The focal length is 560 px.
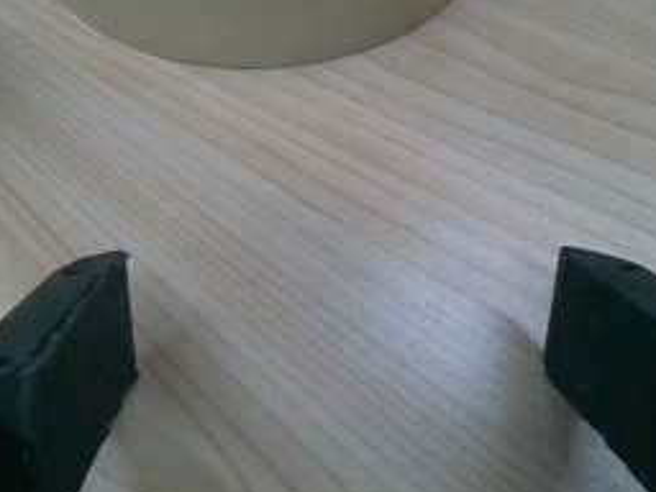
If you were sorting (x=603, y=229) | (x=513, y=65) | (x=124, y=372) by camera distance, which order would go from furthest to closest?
(x=513, y=65) > (x=603, y=229) > (x=124, y=372)

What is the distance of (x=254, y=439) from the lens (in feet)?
0.316

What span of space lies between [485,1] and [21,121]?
12.5 cm

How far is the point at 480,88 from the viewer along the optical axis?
0.457 feet

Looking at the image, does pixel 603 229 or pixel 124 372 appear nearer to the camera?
pixel 124 372

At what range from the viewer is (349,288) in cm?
11.1

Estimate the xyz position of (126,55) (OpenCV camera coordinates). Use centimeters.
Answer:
(-5.2, -4.9, 13.9)

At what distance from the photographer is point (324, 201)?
0.121 m

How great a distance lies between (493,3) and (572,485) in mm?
122

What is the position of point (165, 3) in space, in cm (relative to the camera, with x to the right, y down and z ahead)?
(-3.7, -5.5, 12.3)

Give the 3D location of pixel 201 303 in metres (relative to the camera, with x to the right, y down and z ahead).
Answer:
(-0.025, 0.011, 0.108)

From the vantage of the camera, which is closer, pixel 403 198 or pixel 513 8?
pixel 403 198

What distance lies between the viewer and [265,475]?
0.307ft

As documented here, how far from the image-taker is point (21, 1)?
0.481ft

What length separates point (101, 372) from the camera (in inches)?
3.00

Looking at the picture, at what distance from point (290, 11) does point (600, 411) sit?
10.0cm

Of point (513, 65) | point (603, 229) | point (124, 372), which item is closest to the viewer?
point (124, 372)

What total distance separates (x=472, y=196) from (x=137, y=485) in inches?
3.45

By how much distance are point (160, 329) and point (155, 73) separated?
2.68 inches

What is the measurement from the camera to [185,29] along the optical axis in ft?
0.421

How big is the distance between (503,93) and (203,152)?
7.4 cm

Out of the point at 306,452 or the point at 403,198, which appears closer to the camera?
the point at 306,452

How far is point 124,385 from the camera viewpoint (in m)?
0.091
